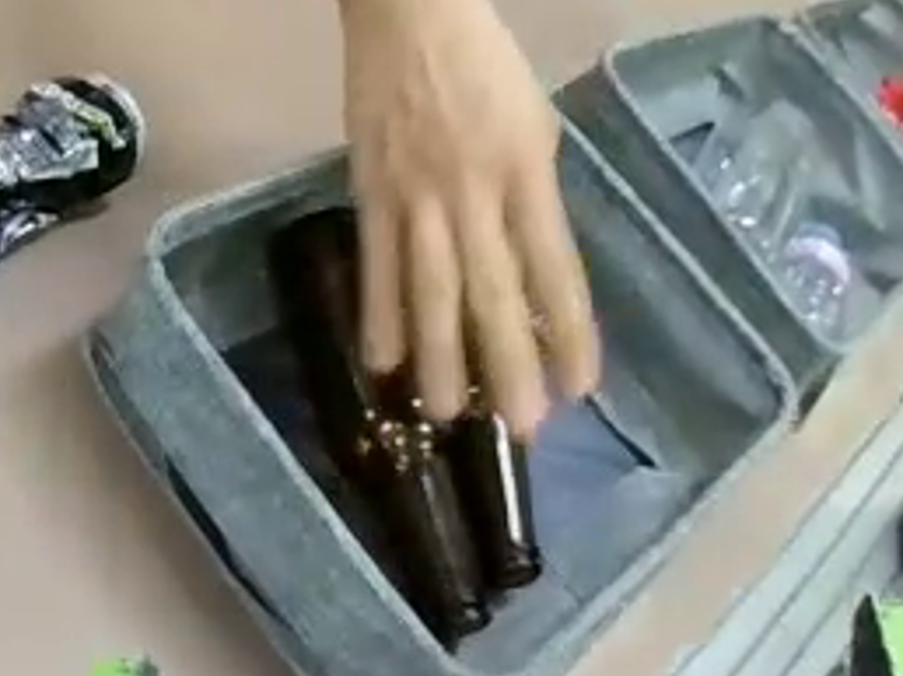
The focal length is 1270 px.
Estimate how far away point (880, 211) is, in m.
0.84
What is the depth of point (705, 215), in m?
0.66
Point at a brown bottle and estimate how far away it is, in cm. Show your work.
Pixel: (379, 439)
Endpoints: (297, 222), (458, 641)
Apparent span = √((458 − 297)² + (641 − 222)²) = 449 px
Actual span ≈ 19.6 cm
Distance = focal length × actual span / apparent span = 1270 × 19.6 / 449 = 55.4 cm
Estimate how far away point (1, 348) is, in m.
0.52
